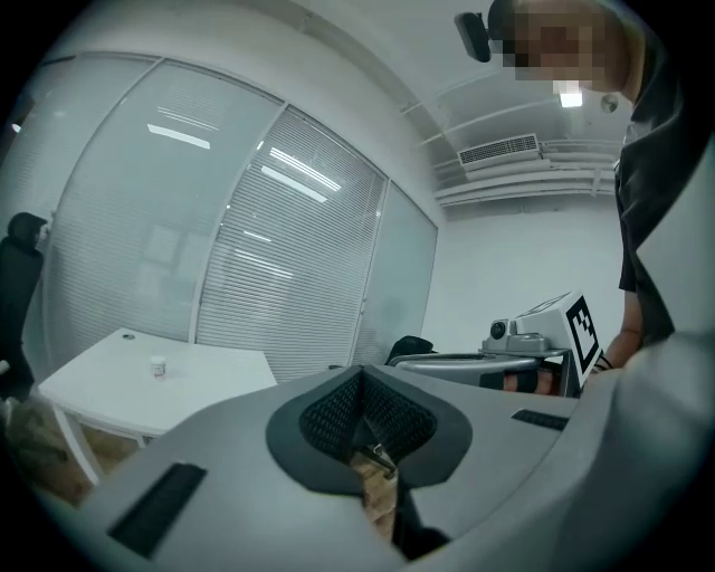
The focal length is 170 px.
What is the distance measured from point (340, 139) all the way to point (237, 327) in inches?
58.09

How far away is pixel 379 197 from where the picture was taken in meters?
1.365

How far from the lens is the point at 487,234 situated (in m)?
1.767

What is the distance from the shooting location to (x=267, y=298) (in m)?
0.882

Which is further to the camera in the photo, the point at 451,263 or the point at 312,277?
the point at 451,263

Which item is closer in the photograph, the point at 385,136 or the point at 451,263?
the point at 385,136

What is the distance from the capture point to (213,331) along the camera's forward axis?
702 millimetres

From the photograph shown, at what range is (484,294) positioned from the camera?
5.405 ft

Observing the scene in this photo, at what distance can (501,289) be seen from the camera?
154.9cm

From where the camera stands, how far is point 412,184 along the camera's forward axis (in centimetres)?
163.9

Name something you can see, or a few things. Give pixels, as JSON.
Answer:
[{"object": "tiny pot", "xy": [158, 365]}, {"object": "small flat disc", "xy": [127, 334]}]

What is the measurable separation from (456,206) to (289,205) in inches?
90.60

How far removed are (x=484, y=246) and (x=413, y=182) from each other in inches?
45.22

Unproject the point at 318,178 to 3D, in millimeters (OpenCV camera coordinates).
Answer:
(-265, -725, 1009)

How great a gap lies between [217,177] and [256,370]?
3.218 feet

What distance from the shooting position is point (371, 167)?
127.8cm

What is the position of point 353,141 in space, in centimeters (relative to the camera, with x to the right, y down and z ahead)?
(-3.8, -116.9, 112.0)

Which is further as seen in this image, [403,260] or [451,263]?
[451,263]
